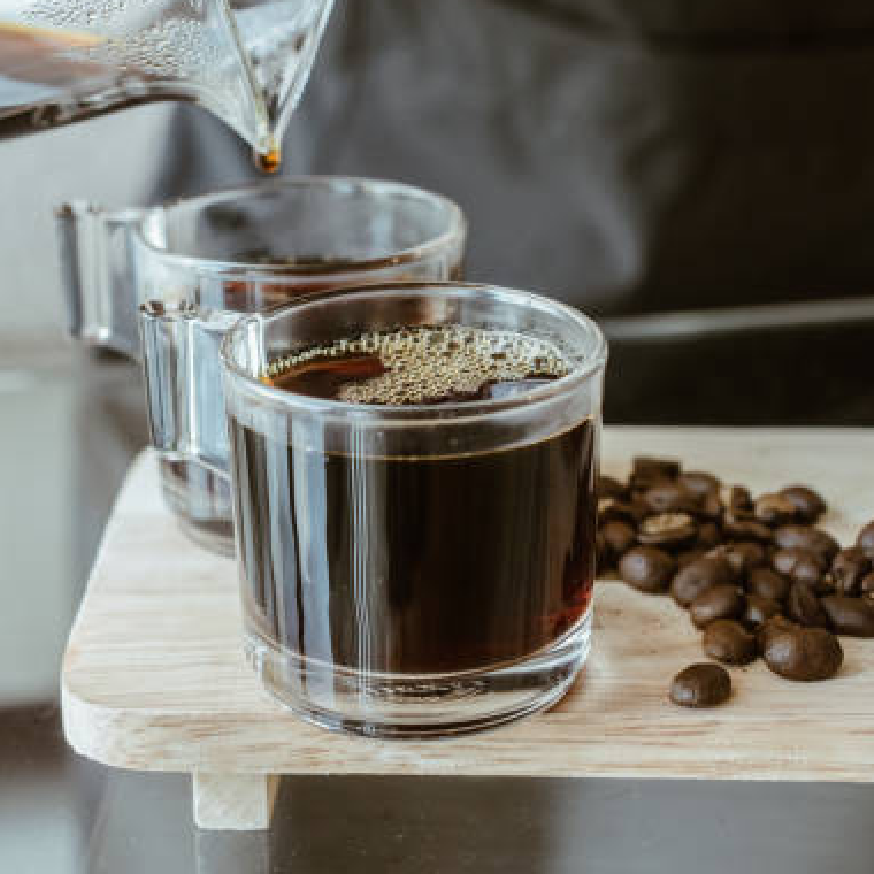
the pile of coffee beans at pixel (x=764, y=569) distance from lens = 44.4 cm
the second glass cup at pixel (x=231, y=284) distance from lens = 44.0 cm
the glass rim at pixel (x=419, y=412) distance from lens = 37.7 cm
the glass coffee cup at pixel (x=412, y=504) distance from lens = 38.3 cm
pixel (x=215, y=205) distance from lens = 46.7 cm
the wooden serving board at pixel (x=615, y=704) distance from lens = 40.8 cm
